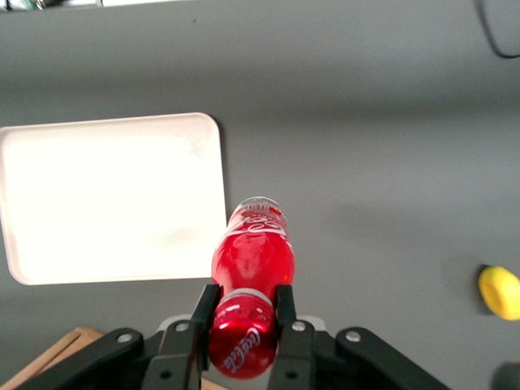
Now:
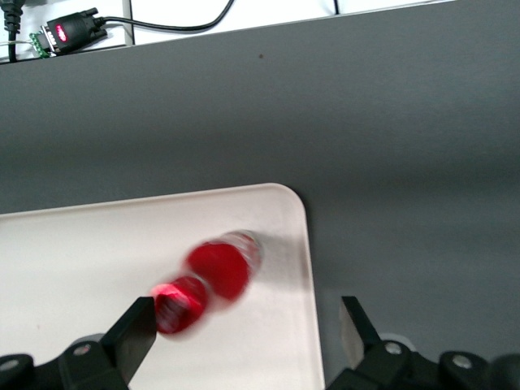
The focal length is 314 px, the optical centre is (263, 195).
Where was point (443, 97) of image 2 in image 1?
[320, 59]
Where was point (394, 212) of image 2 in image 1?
[280, 138]
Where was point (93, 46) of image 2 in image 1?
[70, 3]
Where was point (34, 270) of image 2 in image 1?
[38, 167]
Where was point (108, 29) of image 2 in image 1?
out of view
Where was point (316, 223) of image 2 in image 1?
[229, 142]
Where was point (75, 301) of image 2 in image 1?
[68, 189]
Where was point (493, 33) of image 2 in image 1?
[358, 15]
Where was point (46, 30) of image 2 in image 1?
out of view
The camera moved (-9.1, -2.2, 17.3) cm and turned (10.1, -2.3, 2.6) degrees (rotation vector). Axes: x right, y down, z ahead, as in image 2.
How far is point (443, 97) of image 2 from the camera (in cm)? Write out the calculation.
Match in image 1: (320, 59)
Lens distortion: small
Without the rotation = (320, 59) rotated by (-10.1, 2.3, -2.6) degrees = (325, 117)
Disparity in x = 325 - 443 = -118 px
Pixels from centre = 325 - 263 = 62 px
Depth = (focal length * move right - pixels from centre * move ahead) / disparity = (314 * (-9.1) - 62 * 17.3) / (-118) = (-2857.4 - 1072.6) / (-118) = -3930 / (-118) = 33.3 cm
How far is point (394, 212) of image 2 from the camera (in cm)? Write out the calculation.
Match in image 1: (280, 138)
Lens distortion: small
Without the rotation = (280, 138) rotated by (-10.1, 2.3, -2.6) degrees = (291, 193)
Disparity in x = 291 - 394 = -103 px
Pixels from centre = 291 - 263 = 28 px
Depth = (focal length * move right - pixels from centre * move ahead) / disparity = (314 * (-9.1) - 28 * 17.3) / (-103) = (-2857.4 - 484.4) / (-103) = -3341.8 / (-103) = 32.4 cm
